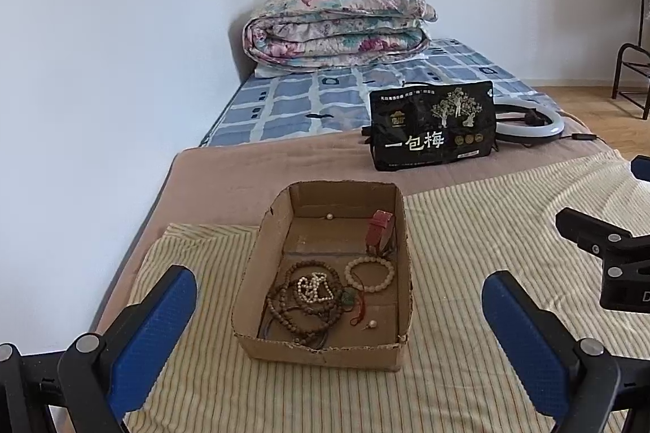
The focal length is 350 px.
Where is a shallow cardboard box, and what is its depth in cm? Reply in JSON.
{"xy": [256, 265], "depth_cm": 38.8}
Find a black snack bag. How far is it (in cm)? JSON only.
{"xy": [434, 133], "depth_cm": 60.8}
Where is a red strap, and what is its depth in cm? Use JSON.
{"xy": [380, 230], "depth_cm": 41.3}
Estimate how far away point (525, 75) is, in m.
1.836
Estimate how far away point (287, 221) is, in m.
0.503
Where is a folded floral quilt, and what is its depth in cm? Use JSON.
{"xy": [335, 23], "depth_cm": 122.6}
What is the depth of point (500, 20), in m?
1.661
